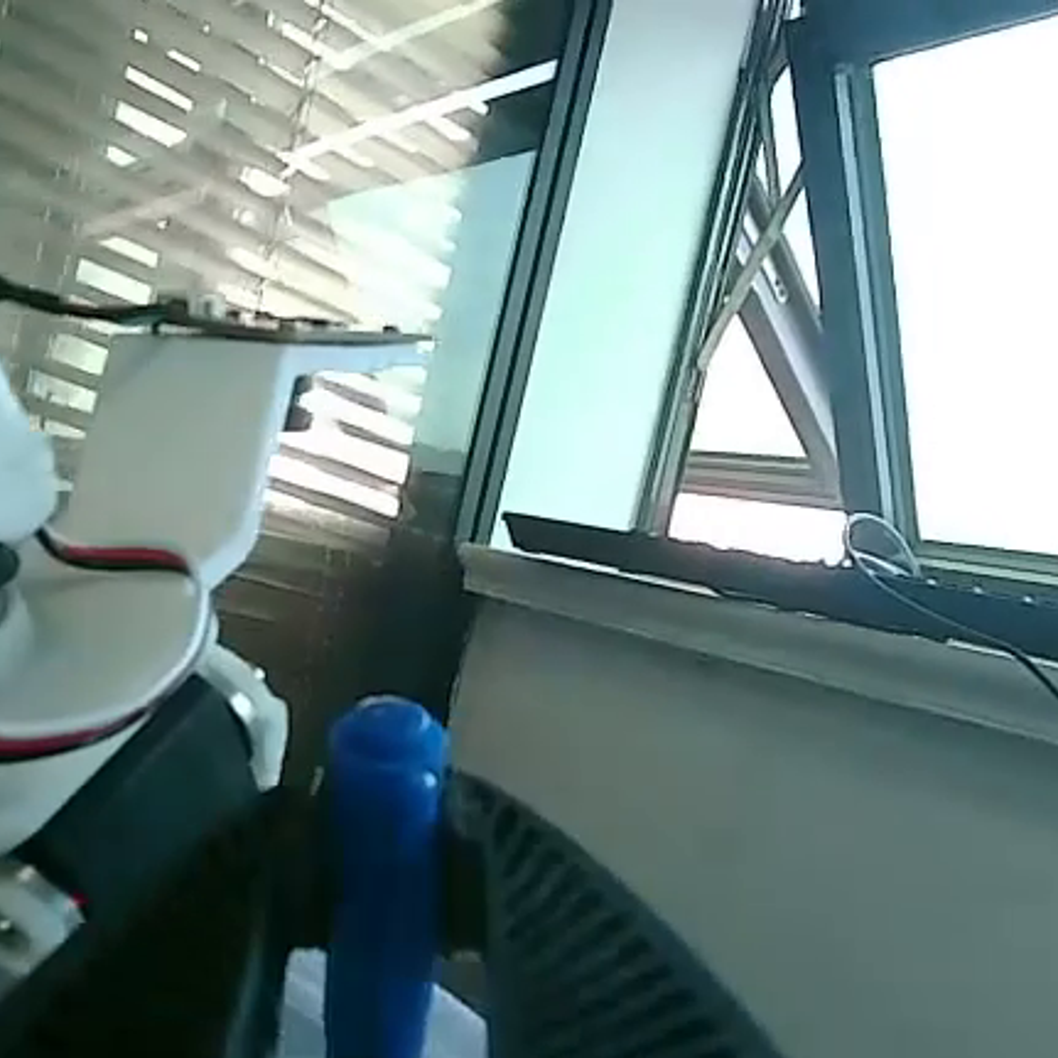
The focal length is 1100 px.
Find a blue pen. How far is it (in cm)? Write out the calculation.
Position in the image: (381, 848)
Edges: (329, 935), (437, 938)
Apparent size = √((437 − 329)² + (938 − 935)²) = 108 px
Physical size ≈ 1.2 cm
Distance = focal length × physical size / apparent size = 1100 × 1.2 / 108 = 12.2 cm
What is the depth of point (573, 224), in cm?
82.9
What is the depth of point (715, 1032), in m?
0.088
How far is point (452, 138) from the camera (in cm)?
78.0
